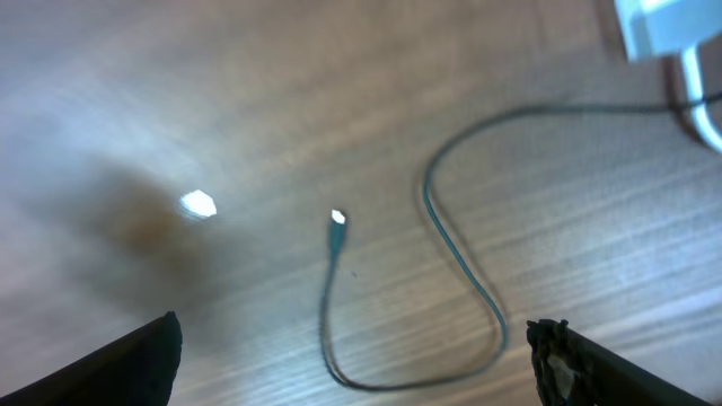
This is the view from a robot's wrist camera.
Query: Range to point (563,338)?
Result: Roughly 8.2 cm from the viewpoint.
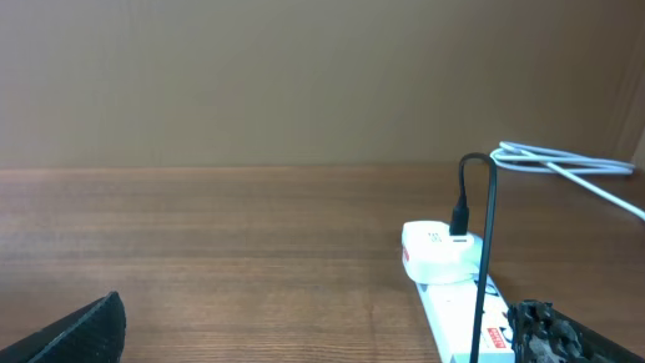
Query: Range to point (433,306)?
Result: Roughly 33.7 cm from the viewpoint.
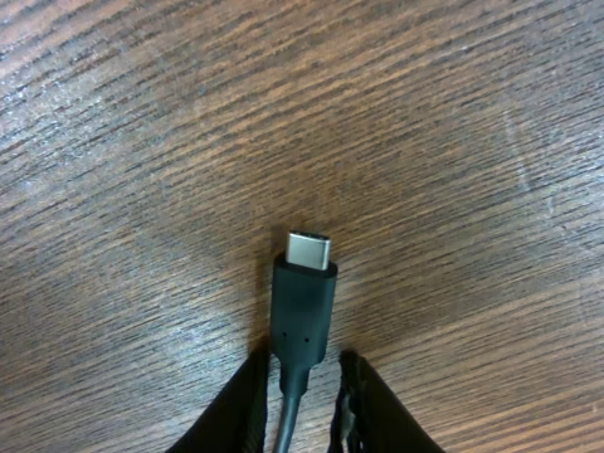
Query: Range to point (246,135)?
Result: Roughly 7.1 cm from the viewpoint.
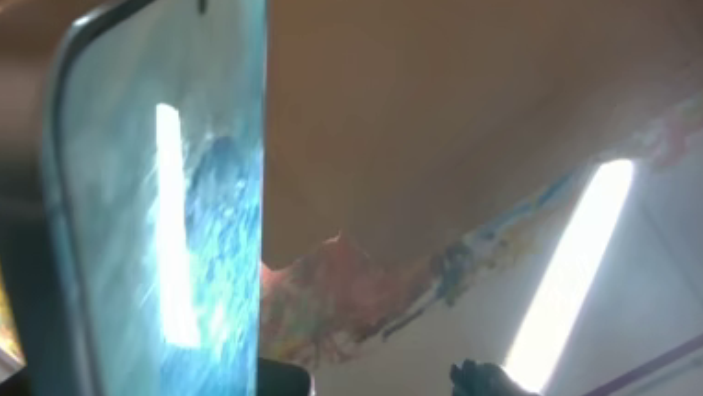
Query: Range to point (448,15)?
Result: Roughly 85.1 cm from the viewpoint.
